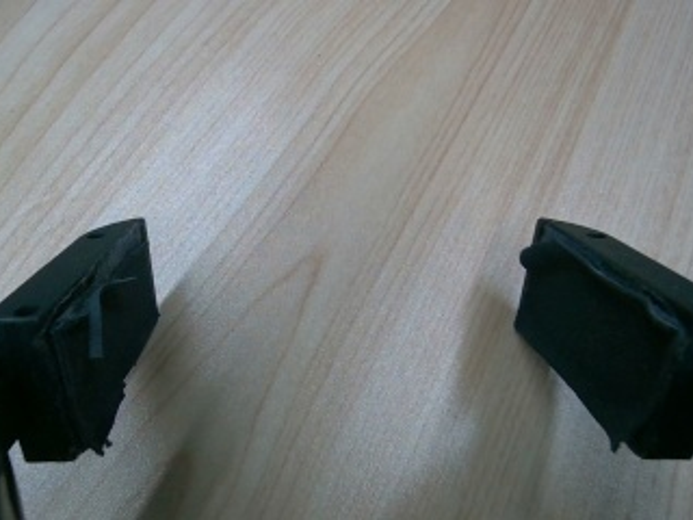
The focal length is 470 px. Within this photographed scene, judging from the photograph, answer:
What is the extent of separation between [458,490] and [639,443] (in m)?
0.032

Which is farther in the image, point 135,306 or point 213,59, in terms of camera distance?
point 213,59

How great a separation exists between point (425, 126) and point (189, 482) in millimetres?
99

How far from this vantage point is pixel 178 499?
0.084 metres

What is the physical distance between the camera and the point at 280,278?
104 mm

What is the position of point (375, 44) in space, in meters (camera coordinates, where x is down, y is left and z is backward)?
(-0.062, -0.008, -0.135)

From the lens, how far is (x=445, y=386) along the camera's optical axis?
9.7 cm

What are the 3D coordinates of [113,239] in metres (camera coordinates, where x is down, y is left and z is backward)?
(-0.003, 0.039, -0.076)

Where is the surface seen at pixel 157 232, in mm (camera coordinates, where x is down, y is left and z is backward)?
(-6, 44, -106)

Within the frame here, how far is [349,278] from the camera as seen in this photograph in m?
0.105

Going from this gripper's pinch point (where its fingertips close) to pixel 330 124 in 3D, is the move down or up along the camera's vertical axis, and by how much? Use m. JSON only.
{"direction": "up", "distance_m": 0.037}

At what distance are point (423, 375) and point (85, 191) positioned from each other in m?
0.089

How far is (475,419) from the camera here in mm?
95

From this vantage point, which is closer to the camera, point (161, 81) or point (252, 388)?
point (252, 388)

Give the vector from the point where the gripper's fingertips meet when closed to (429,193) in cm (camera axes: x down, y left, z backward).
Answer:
(-1.8, -2.0, -0.4)

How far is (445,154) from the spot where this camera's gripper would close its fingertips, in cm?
3.9

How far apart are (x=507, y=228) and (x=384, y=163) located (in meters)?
0.033

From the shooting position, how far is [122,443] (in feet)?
0.285

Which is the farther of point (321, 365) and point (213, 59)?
point (213, 59)

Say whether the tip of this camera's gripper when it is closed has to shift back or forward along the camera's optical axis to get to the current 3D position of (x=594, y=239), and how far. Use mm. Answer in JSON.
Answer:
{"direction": "back", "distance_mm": 27}

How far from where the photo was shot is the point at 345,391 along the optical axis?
9.5 cm

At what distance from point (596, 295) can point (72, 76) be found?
0.444 feet

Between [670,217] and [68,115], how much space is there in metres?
0.153

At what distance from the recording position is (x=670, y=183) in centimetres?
12.3

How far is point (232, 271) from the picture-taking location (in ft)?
0.339
